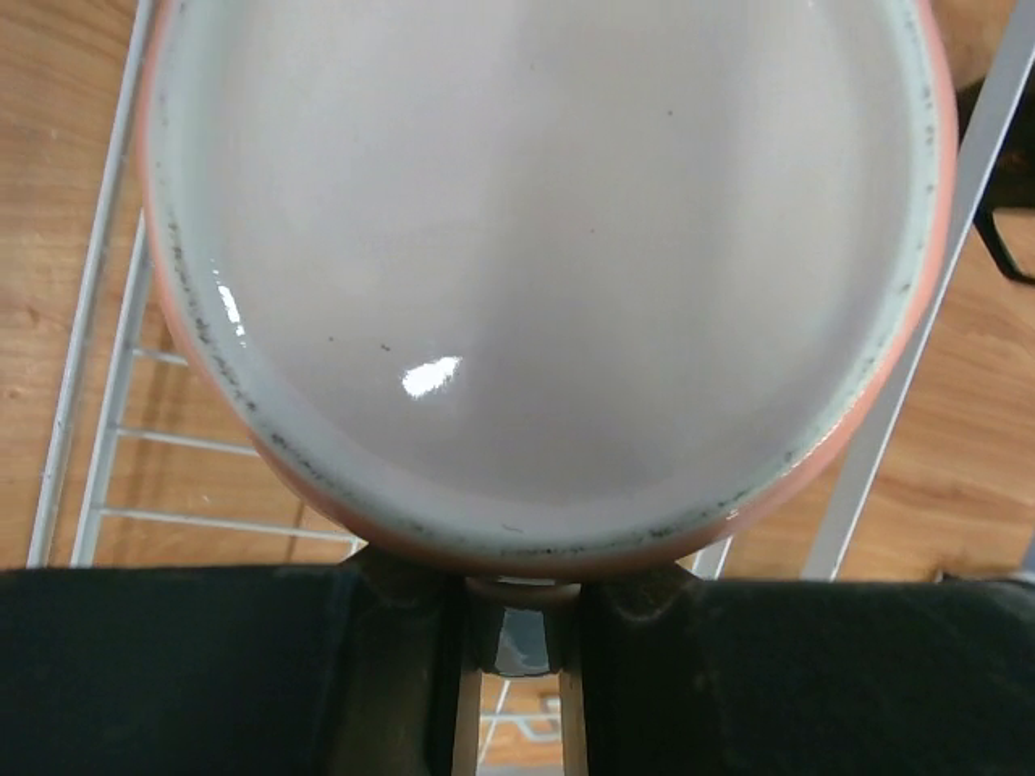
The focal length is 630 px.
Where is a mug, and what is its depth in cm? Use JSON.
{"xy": [547, 283], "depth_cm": 7.4}
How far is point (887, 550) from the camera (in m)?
0.463
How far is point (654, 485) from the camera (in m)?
0.073
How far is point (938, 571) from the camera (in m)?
0.501
